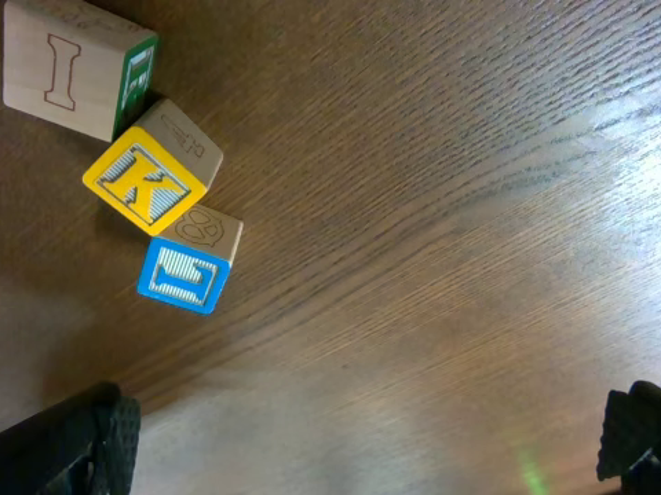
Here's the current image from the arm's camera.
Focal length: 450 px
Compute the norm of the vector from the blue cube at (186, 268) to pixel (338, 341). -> 4 inches
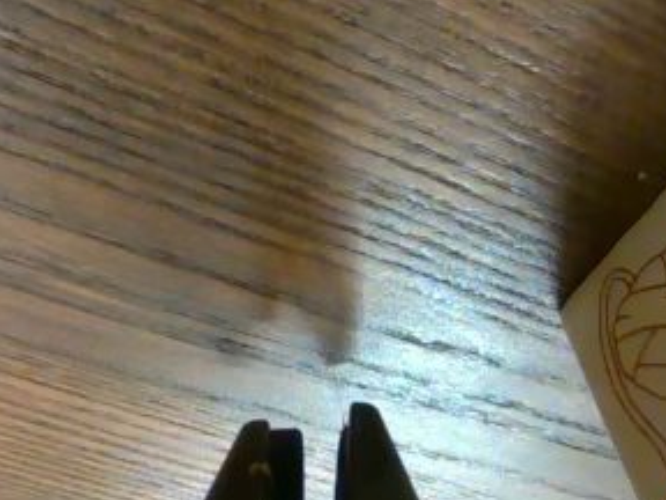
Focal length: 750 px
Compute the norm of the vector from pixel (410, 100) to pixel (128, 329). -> 2 inches
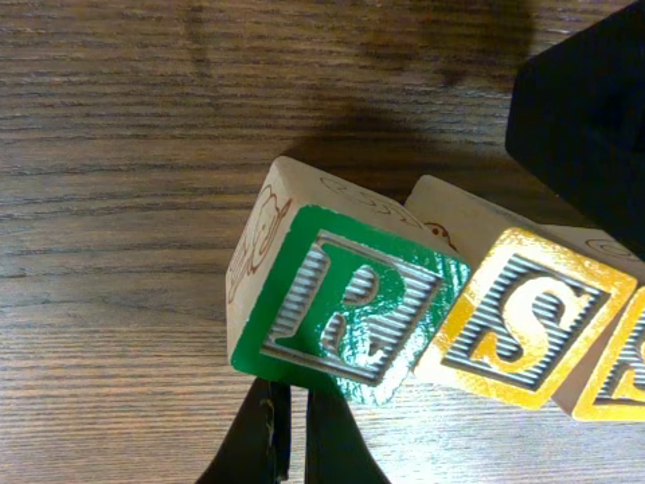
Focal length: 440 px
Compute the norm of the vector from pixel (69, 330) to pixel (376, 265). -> 3 inches
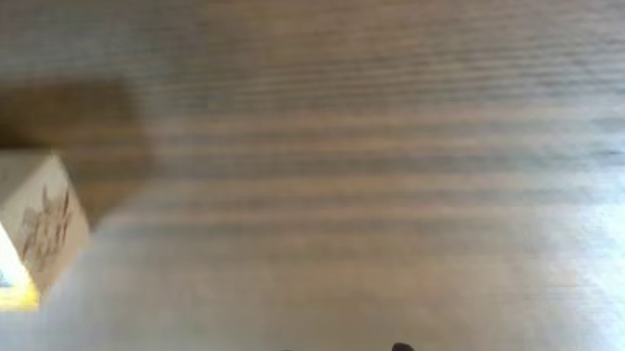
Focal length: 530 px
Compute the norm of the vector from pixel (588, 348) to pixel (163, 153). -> 5 inches
